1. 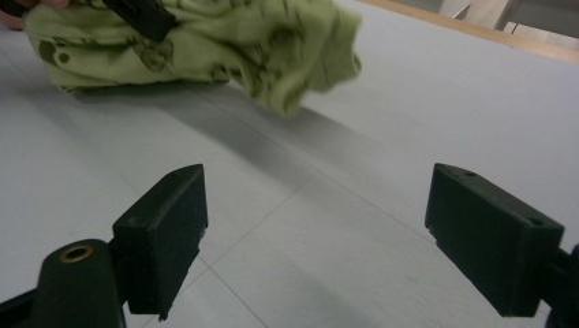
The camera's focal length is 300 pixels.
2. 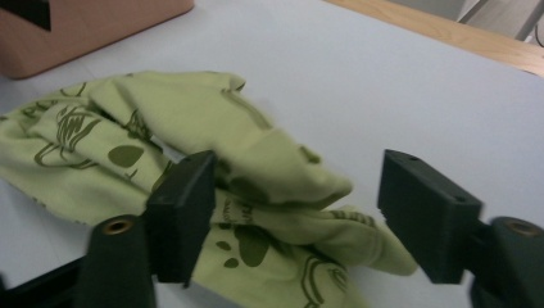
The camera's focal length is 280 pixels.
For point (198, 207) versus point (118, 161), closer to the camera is point (198, 207).
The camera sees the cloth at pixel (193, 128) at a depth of 12 centimeters.
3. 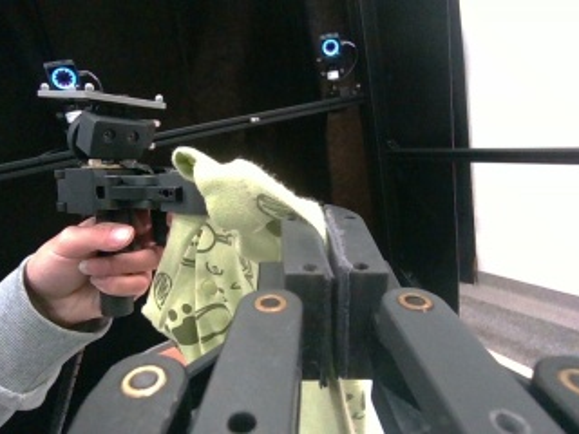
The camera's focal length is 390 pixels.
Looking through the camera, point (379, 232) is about 167 centimeters away.
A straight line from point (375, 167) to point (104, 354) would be 116 centimeters long.
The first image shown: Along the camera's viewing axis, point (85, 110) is 24 centimeters out.
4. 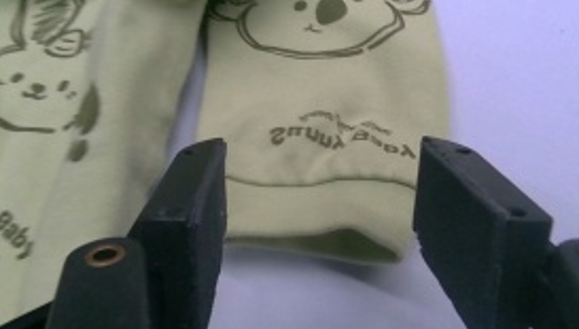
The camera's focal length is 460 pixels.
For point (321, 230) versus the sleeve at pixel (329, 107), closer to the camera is point (321, 230).
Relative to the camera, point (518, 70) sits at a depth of 17 centimeters.
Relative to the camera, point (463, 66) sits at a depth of 18 centimeters.
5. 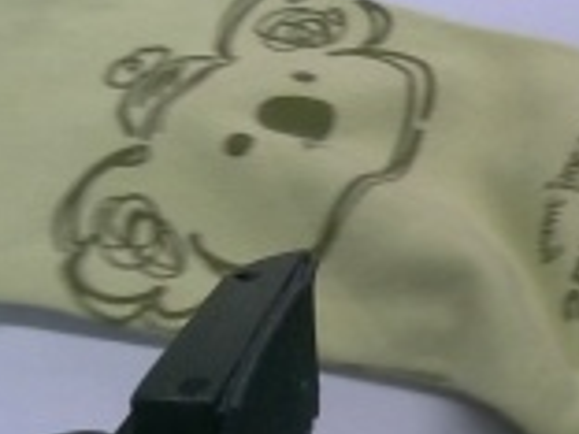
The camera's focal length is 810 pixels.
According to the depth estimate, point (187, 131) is 17 centimeters from the camera.
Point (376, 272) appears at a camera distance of 14 centimeters.
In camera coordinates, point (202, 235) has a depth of 16 centimeters.
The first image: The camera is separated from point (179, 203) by 8 centimeters.
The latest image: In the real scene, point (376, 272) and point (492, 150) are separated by 4 centimeters, point to point.
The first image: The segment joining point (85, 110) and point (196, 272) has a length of 18 centimeters.
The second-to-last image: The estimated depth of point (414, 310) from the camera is 13 centimeters.
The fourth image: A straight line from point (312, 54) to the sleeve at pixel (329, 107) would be 3 centimeters long.
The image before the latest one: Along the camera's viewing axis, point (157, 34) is 15 centimeters out.
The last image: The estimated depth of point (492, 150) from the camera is 16 centimeters.
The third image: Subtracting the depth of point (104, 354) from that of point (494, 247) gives 67 centimeters.
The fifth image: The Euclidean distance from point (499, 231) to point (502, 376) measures 3 centimeters.
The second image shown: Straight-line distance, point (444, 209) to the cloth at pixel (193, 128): 9 centimeters.
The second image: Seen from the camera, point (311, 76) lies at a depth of 28 centimeters.
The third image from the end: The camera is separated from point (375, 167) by 156 centimeters.
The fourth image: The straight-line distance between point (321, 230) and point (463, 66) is 10 centimeters.
